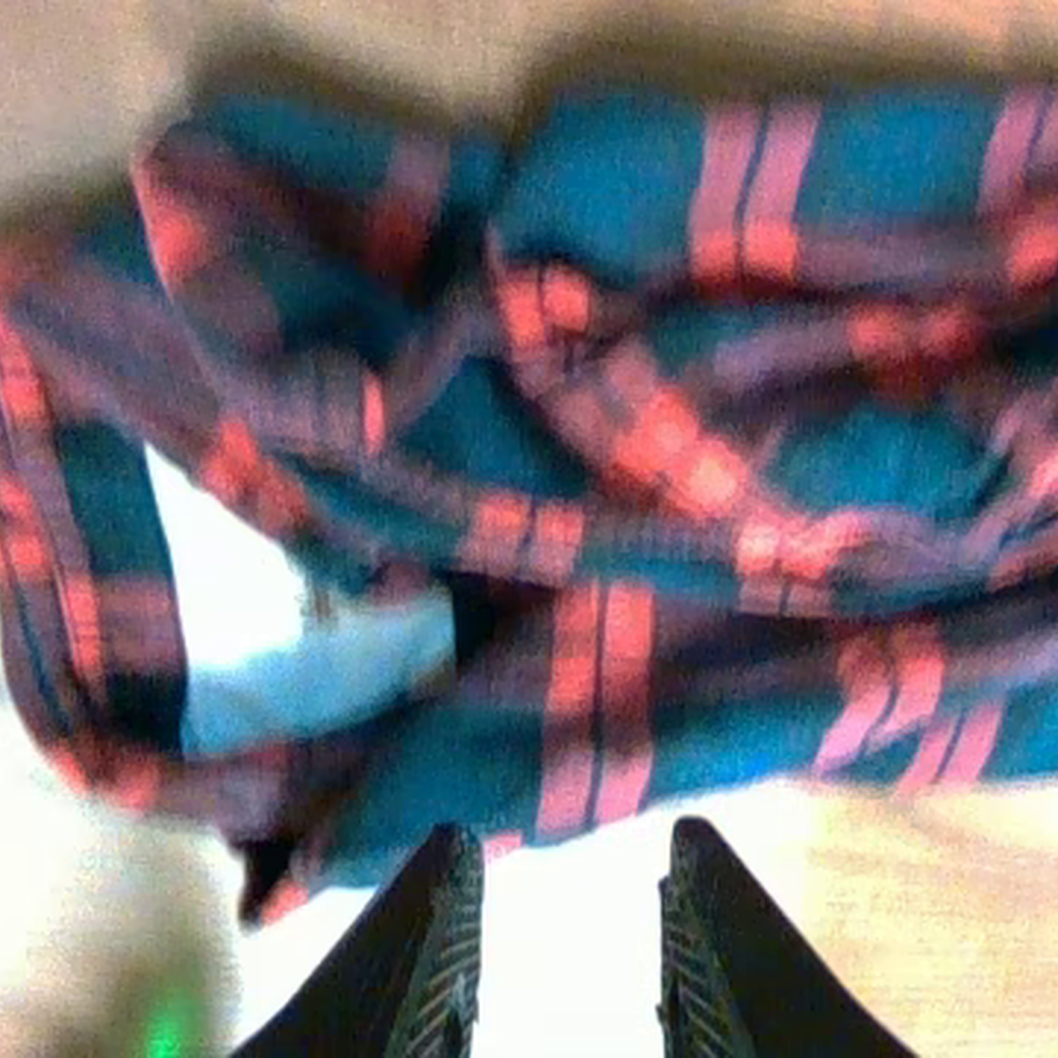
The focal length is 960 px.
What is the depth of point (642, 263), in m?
0.225
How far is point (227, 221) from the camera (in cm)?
20.7
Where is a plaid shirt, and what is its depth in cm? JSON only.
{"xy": [783, 442], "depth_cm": 22.9}
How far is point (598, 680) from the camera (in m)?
0.277
